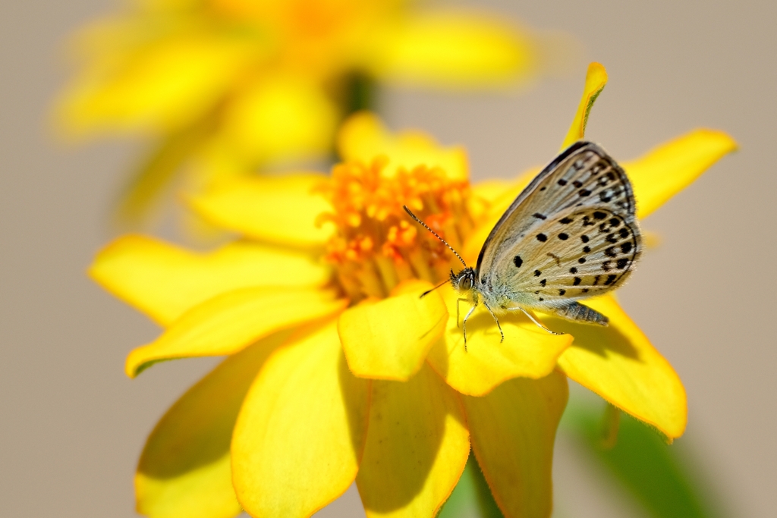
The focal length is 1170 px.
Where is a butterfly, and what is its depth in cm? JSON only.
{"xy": [556, 243], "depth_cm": 7.0}
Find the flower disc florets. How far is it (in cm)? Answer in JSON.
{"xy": [390, 228], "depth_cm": 7.7}
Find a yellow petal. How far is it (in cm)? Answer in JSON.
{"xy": [194, 272], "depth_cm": 8.2}
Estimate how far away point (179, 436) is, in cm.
7.3
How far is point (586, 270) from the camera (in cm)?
7.0
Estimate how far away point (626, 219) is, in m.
0.068
